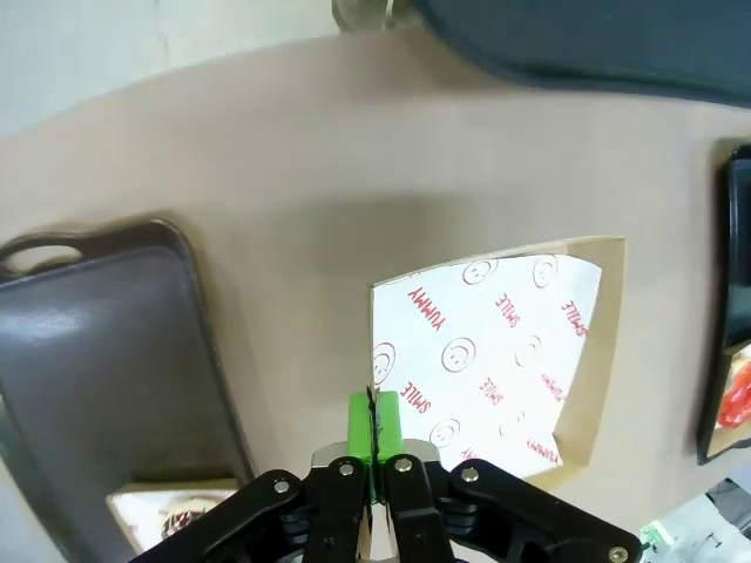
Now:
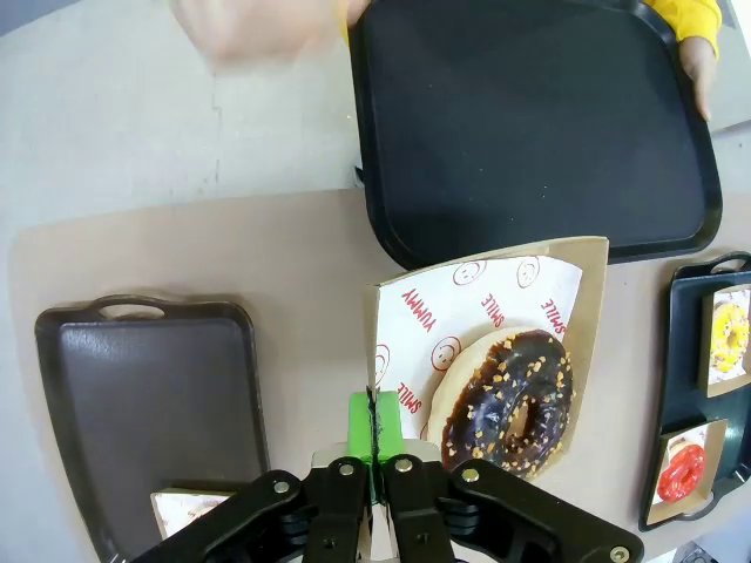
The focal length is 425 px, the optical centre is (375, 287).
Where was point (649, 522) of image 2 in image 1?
[709, 454]
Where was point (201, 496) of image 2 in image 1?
[170, 491]
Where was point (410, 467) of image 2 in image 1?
on the gripper
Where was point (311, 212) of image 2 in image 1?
[263, 82]
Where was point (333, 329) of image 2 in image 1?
[310, 240]
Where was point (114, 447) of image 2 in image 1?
[57, 440]
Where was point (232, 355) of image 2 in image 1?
[175, 297]
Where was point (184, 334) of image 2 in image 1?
[110, 278]
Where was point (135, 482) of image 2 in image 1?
[90, 480]
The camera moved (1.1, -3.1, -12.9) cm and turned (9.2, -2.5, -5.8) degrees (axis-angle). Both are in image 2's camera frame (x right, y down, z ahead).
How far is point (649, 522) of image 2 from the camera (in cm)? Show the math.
Same point in image 1: (709, 454)
Lens distortion: too large to triangulate
Depth by eye ≈ 44.4 cm
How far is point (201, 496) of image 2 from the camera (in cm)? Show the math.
Same point in image 1: (170, 491)
Lens distortion: too large to triangulate
Depth by eye ≈ 41.5 cm
